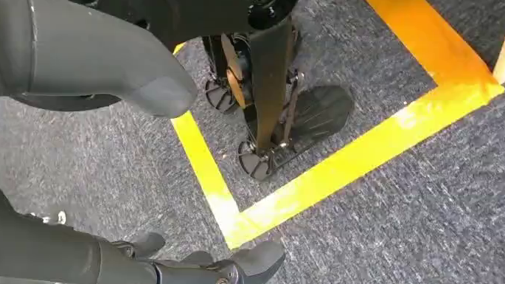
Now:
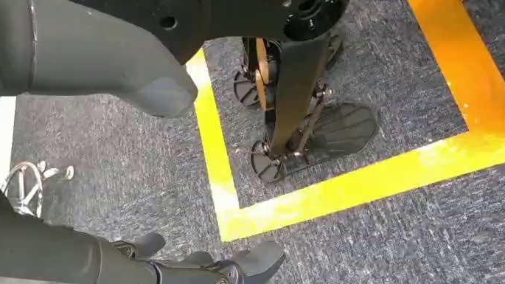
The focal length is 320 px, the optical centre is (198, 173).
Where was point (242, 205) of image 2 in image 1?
[241, 208]
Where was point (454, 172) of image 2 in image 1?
[435, 127]
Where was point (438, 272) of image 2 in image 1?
[447, 226]
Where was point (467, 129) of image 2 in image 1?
[436, 85]
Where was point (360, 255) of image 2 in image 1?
[369, 228]
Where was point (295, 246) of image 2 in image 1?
[304, 236]
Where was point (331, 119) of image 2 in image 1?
[307, 105]
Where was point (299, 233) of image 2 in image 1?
[304, 222]
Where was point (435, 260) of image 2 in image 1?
[441, 215]
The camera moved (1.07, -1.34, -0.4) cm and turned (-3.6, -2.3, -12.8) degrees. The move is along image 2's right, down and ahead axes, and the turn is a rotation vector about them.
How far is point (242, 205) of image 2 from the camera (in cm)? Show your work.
Same point in image 1: (241, 208)
Lens distortion: small
Without the rotation = (241, 208) rotated by (3.6, 2.3, 12.8) degrees = (247, 198)
Disparity in y = 198 - 205 = -7 px, too small to triangulate
Depth ≈ 64.7 cm
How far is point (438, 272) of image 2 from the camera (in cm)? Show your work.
Same point in image 1: (447, 226)
Lens distortion: small
Without the rotation = (447, 226) rotated by (3.6, 2.3, 12.8) degrees = (448, 263)
Disparity in x = 448 - 438 = 10 px
Pixels from centre = 448 - 198 = 250 px
Depth = (focal length * move right - pixels from centre * move ahead) / disparity = (320 * 1.07 - 250 * (-0.4)) / 10 = (342.4 - (-100)) / 10 = 442.4 / 10 = 44.2 cm
